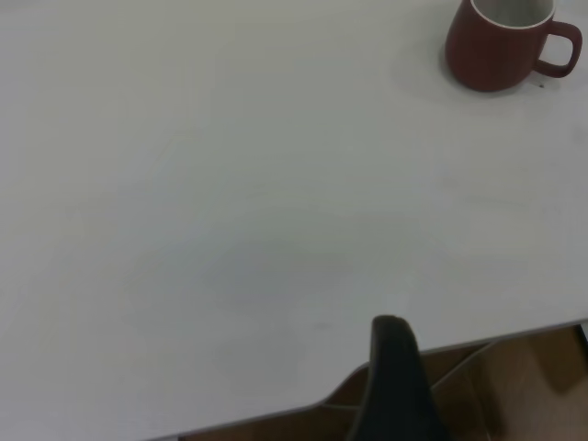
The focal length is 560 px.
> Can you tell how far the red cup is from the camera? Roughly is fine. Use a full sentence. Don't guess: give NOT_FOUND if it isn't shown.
The red cup sits 52 cm from the camera.
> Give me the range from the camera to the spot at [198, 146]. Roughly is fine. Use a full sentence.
The camera sees the spot at [198, 146] at a depth of 54 cm.
